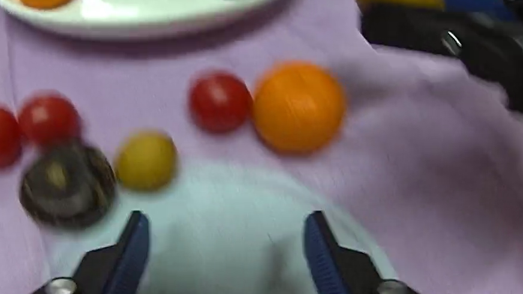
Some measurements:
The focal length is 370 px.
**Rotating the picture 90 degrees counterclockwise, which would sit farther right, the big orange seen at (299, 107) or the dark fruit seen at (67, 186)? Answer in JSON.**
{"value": "the dark fruit"}

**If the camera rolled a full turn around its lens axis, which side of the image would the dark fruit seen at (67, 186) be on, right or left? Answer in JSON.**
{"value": "left"}

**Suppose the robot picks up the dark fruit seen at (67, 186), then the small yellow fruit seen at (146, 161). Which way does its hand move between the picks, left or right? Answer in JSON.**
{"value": "right"}

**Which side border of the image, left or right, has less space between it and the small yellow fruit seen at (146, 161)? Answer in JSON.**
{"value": "left"}

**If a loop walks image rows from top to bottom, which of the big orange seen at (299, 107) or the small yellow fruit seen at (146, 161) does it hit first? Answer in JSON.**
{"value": "the big orange"}

